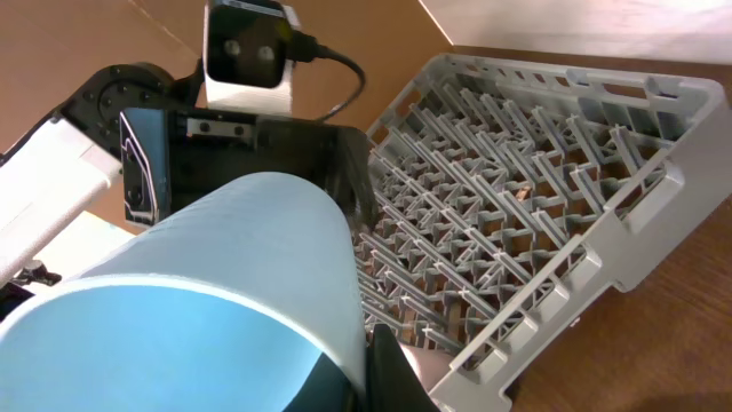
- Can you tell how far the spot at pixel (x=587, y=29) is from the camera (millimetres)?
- 525 millimetres
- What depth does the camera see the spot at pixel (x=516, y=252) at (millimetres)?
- 463 millimetres
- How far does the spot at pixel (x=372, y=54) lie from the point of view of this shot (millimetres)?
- 854 millimetres
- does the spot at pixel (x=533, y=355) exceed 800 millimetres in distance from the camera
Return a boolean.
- False
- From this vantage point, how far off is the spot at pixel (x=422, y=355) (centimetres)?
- 39.3 centimetres
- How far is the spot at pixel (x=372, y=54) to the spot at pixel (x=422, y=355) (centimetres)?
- 68.6 centimetres
